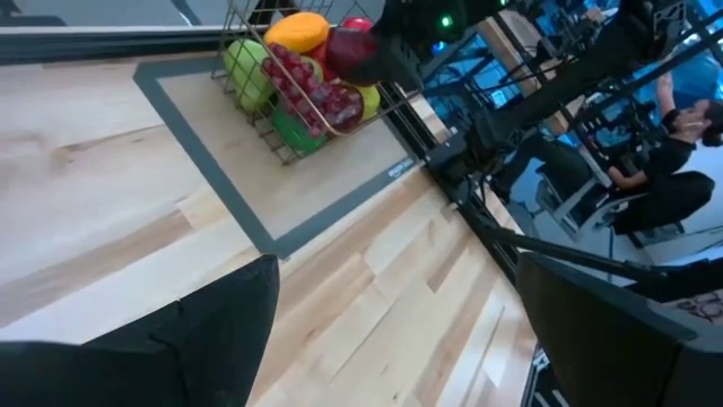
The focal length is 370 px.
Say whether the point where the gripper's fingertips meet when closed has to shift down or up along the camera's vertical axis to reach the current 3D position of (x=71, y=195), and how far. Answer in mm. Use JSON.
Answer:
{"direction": "up", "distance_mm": 30}

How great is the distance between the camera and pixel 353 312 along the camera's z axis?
476 mm

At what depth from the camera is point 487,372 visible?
1.932 ft

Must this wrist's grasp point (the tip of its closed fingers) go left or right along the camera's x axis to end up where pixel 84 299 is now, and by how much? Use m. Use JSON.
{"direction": "left", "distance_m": 0.248}

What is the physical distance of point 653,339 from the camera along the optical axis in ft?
0.20

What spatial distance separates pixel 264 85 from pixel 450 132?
1.775 feet

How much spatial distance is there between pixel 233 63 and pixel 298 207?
0.20m

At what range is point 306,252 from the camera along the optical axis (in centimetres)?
47.4

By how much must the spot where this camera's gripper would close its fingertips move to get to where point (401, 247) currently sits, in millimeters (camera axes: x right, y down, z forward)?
(49, 46, 488)

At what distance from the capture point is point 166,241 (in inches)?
14.61

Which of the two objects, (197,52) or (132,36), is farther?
(197,52)

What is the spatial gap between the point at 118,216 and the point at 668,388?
1.354ft

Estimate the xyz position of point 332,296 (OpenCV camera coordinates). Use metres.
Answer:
(-0.041, 0.114, 0.468)

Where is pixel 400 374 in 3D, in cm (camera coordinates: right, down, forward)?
(4.7, 22.0, 47.9)

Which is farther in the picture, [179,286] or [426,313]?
[426,313]

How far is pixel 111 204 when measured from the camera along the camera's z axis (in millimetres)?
354

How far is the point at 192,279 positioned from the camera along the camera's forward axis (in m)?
0.37

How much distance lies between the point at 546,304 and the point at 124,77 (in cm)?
49.8

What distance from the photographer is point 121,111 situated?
402 millimetres

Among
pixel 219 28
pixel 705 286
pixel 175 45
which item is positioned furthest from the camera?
pixel 705 286

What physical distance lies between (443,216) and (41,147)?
1.970 feet

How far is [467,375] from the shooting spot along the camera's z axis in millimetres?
557

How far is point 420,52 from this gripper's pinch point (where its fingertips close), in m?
0.34

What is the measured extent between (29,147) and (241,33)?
1.117 feet

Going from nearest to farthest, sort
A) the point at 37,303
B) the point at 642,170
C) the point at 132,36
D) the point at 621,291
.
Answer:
the point at 621,291 < the point at 37,303 < the point at 132,36 < the point at 642,170

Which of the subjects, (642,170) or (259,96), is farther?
(642,170)

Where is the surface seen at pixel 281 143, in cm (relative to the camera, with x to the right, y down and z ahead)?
(-12.1, -9.4, 53.4)
